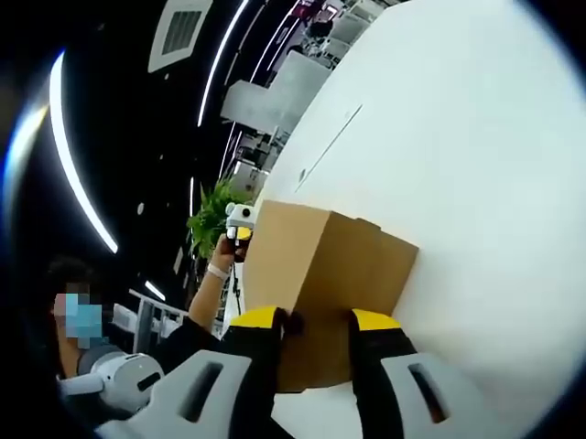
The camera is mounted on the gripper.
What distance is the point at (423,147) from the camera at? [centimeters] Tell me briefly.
The depth is 16.7 cm.
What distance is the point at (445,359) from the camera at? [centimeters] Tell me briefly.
The depth is 8.3 cm.
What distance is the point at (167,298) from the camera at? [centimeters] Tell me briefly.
The depth is 334.6 cm.
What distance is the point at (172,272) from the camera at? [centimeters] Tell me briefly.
The depth is 399.6 cm.
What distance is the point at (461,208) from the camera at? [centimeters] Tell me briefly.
The depth is 11.6 cm.
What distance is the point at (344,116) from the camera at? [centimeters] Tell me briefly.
The depth is 38.8 cm.
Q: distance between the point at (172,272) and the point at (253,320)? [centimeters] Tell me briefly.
Best guess: 537.6 cm.
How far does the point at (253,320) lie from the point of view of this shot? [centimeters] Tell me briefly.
It's roughly 9.4 cm from the lens.
